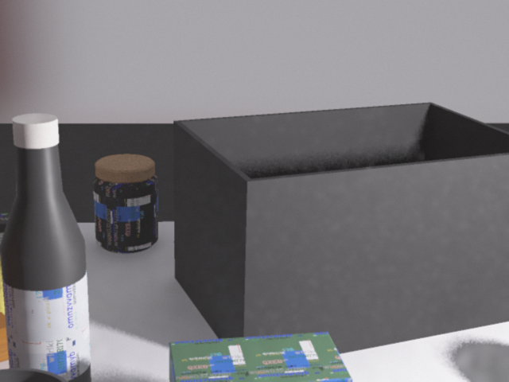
- how far away is the bottle seen at (44, 261) from the camera in this shot
- 56.9 cm
- Estimate, in the real 3D scene, the distance from pixel (376, 230) to the jar seen at (126, 203).
- 31.6 cm
- how far away is the jar seen at (126, 203) from the camera in this shot
- 90.2 cm
- Need to know if pixel (5, 127) is further from the camera than pixel (408, 271).
- yes
- Along the camera's viewing axis, how much farther is pixel (160, 322) than pixel (281, 198)?
- 11.9 cm
